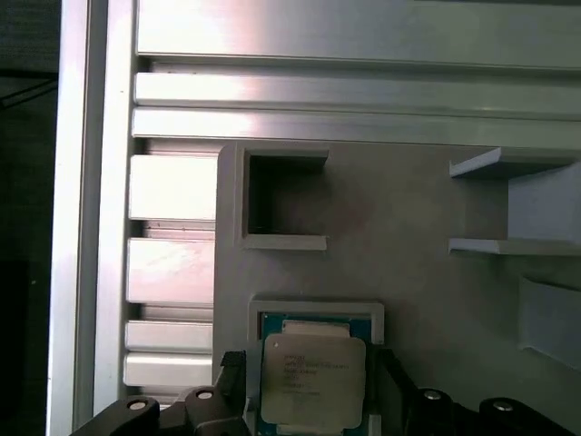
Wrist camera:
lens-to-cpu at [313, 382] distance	14.9cm.
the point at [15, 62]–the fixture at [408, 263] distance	130.8cm.
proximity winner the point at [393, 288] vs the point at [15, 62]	The point at [393, 288].
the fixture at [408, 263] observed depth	16.5cm.
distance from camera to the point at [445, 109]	17.3cm.
